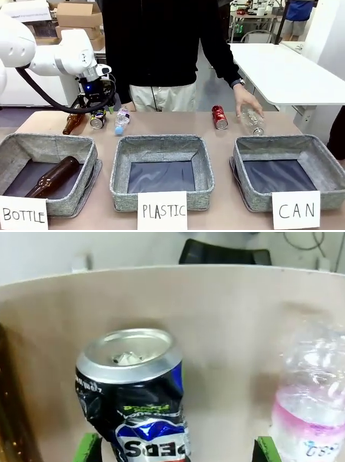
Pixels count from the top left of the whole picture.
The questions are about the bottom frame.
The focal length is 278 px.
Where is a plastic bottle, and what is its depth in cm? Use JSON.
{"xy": [316, 407], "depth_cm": 13.4}
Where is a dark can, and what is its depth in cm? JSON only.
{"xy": [139, 416], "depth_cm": 13.0}
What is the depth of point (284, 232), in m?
0.872
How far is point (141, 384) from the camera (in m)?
0.120
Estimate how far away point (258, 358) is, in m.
0.168
